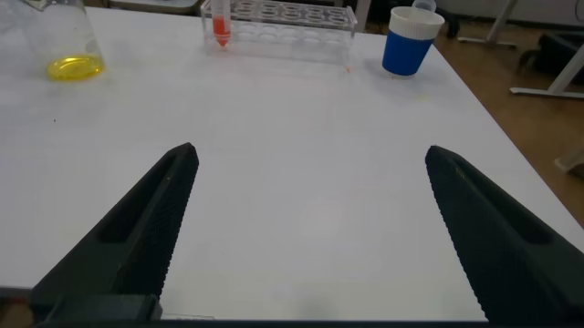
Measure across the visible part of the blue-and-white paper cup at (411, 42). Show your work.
True size: about 6.5 cm
Opposite edges: (387, 36), (429, 47)
Size in the image = sqrt((429 - 387)^2 + (47 - 36)^2) = 43 px
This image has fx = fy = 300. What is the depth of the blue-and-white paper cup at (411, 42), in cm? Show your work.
Distance = focal length * true size / size in the image = 300 * 6.5 / 43 = 45.3 cm
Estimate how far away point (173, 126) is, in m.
0.355
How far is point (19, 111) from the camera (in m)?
0.352
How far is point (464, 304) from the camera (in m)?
0.231
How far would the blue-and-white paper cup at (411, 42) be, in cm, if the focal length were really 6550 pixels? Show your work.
Distance = focal length * true size / size in the image = 6550 * 6.5 / 43 = 990.1 cm
